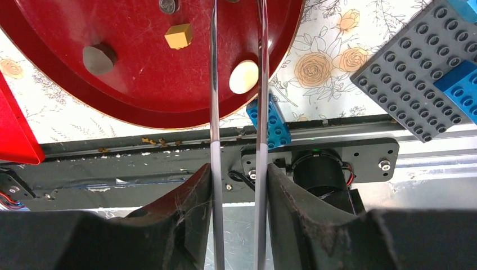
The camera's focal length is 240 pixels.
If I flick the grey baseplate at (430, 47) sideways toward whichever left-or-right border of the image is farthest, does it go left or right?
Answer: left
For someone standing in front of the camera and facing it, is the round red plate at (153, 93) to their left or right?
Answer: right
